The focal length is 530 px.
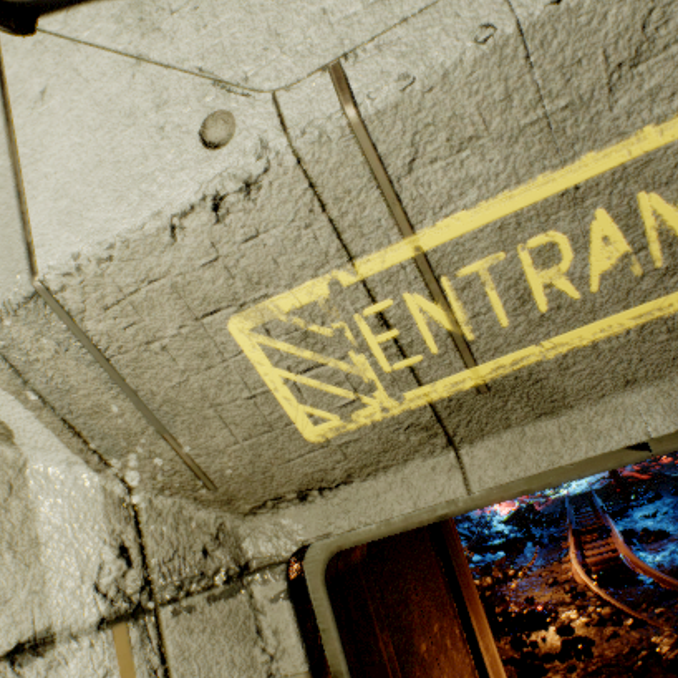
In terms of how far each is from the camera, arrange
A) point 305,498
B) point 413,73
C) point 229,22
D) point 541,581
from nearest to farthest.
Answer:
1. point 413,73
2. point 229,22
3. point 305,498
4. point 541,581

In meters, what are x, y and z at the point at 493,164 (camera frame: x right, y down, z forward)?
(0.28, -0.32, 0.96)

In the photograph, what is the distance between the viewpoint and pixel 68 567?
54.0 inches

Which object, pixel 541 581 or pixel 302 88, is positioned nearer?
pixel 302 88

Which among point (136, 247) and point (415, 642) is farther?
point (415, 642)

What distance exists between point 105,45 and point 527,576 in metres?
10.7

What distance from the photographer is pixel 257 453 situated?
4.48 feet

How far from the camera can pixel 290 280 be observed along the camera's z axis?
112 cm

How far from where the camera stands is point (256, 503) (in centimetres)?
146

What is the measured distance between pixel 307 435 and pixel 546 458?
577 millimetres

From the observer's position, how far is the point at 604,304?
107 cm

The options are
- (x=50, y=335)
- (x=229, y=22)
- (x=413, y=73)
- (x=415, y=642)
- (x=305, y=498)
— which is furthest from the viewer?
(x=415, y=642)

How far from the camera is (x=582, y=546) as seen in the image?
1048 cm

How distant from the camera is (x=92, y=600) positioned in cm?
136

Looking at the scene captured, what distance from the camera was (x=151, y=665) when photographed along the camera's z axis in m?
1.33

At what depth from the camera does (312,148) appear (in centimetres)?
98

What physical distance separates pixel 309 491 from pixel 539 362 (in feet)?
2.25

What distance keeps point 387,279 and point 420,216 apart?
0.48 ft

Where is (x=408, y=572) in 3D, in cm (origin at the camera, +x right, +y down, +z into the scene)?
(31, 101, 226)

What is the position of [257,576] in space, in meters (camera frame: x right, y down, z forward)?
(-0.22, 0.65, 1.46)

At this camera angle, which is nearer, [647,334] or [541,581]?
[647,334]

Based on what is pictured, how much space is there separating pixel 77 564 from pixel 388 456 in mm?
838

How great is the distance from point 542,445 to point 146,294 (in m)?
0.96
